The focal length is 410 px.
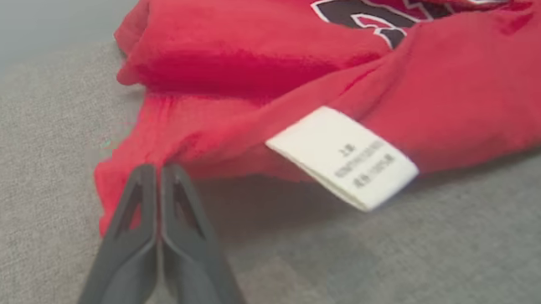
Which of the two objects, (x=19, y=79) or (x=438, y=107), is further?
(x=19, y=79)

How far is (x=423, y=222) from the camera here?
0.174 metres

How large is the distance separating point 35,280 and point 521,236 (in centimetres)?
17.8

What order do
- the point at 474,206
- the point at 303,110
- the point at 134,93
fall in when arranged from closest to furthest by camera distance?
1. the point at 303,110
2. the point at 474,206
3. the point at 134,93

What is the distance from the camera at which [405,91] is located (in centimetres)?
17.1

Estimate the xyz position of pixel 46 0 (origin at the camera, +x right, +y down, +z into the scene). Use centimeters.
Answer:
(-28.7, -19.8, 48.1)

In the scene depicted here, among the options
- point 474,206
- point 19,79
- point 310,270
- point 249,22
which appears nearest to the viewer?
point 310,270

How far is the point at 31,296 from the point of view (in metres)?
0.143

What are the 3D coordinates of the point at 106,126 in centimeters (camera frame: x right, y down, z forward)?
(-8.7, -1.3, 21.2)

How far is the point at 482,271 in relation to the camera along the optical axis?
0.529ft

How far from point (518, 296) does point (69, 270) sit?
154 millimetres

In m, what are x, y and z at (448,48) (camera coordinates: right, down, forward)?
(0.072, -0.043, 0.189)

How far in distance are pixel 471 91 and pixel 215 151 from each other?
11.0 cm

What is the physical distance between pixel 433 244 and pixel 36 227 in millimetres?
156

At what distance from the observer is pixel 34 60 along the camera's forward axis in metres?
0.292

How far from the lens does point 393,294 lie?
15.4 centimetres

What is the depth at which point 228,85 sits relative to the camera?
0.203 meters

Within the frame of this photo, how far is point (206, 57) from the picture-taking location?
0.196 meters

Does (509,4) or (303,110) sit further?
(509,4)

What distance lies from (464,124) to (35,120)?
0.212 metres

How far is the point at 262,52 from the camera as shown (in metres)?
0.195
